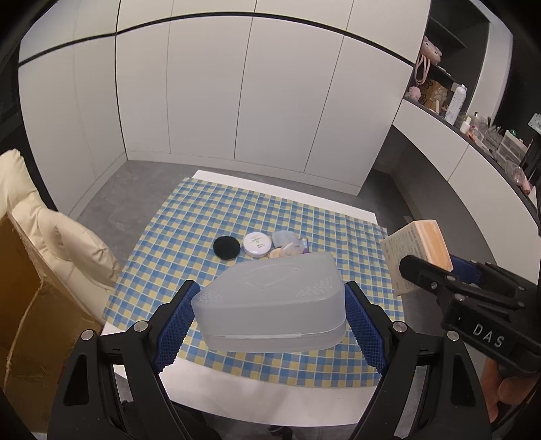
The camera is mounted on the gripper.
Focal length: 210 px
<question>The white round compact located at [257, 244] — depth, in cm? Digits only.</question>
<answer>40.8</answer>
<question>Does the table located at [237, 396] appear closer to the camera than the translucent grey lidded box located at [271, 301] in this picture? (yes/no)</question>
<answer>no</answer>
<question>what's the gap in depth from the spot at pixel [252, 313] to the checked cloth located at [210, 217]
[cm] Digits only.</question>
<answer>36.2</answer>
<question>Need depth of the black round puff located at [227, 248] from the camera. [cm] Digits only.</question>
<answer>39.8</answer>
